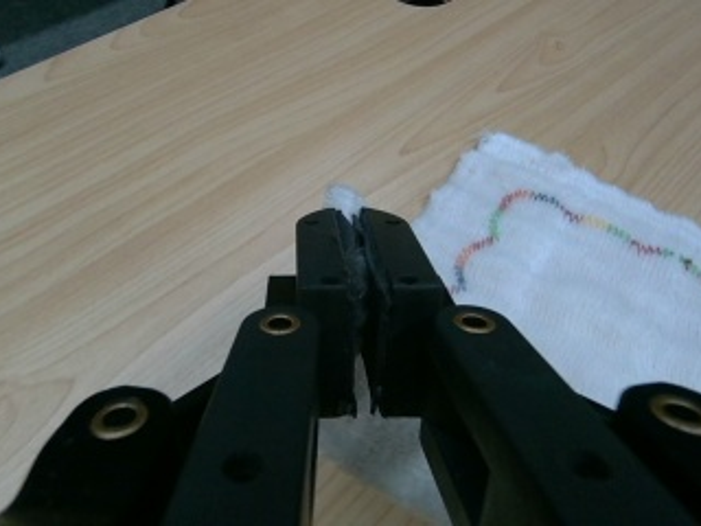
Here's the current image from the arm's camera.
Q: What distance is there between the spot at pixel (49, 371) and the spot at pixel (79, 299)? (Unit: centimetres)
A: 3.0
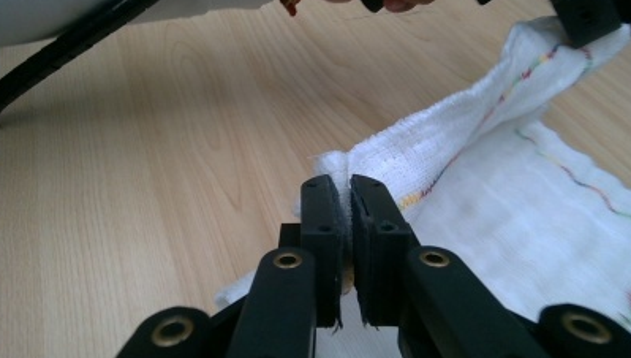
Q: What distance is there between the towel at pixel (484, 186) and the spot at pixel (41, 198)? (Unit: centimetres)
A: 27.7
